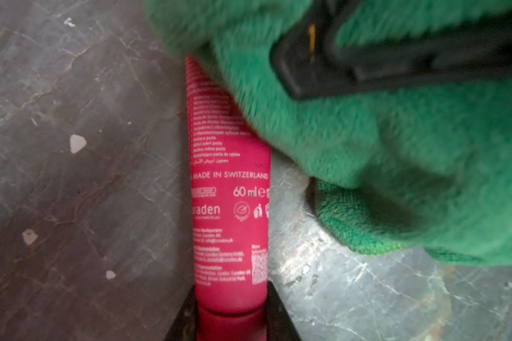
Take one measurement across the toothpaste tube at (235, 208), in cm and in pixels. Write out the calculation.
True span ≈ 3.1 cm
Edge pixels: (192, 210), (269, 207)
Apparent span = √((269 − 192)² + (210 − 207)²) = 77 px
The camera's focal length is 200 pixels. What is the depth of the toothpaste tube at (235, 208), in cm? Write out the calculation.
Depth = focal length × true span / apparent span = 200 × 3.1 / 77 = 8.1 cm
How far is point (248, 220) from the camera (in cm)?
7.7
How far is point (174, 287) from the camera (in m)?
0.099
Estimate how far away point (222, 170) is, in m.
0.077
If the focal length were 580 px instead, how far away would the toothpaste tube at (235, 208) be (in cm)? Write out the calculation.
Depth = focal length × true span / apparent span = 580 × 3.1 / 77 = 23.4 cm
